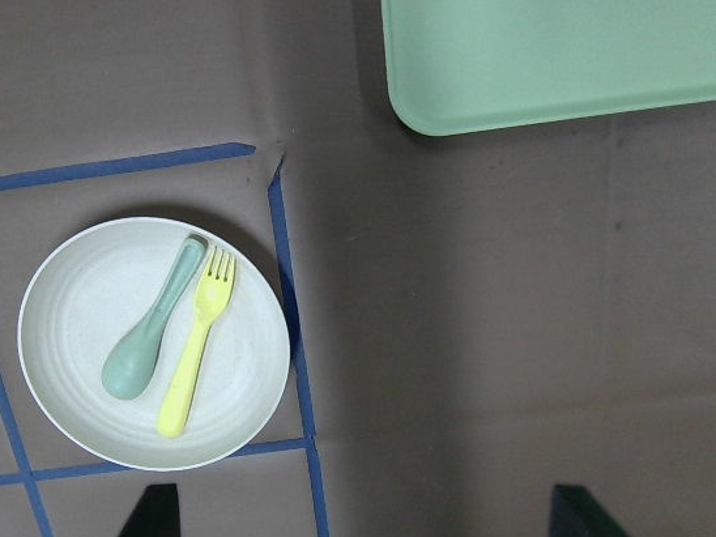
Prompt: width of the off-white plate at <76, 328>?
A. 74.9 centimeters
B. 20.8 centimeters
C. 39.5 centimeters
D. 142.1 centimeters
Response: B

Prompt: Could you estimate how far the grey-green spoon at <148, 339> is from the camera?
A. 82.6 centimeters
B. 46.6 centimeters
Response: B

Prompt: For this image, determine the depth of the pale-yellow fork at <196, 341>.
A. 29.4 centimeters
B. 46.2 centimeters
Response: B

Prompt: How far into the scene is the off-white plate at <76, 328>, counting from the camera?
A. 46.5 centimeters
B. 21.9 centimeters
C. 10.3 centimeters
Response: A

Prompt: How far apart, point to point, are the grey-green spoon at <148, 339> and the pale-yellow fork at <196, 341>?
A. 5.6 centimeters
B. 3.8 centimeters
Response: B

